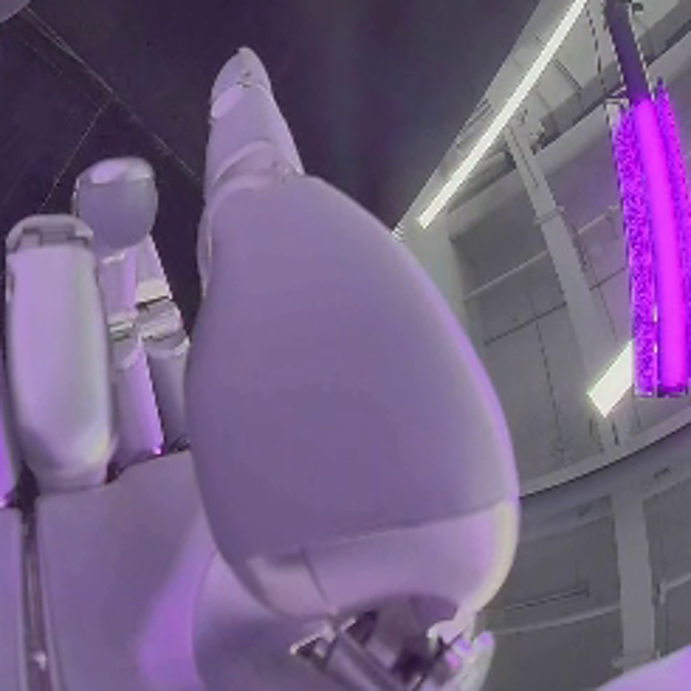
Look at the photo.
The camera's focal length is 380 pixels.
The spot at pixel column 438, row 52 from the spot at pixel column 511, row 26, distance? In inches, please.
14 in

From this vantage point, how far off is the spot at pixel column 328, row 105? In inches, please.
41 in

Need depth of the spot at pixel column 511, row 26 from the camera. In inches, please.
45 in

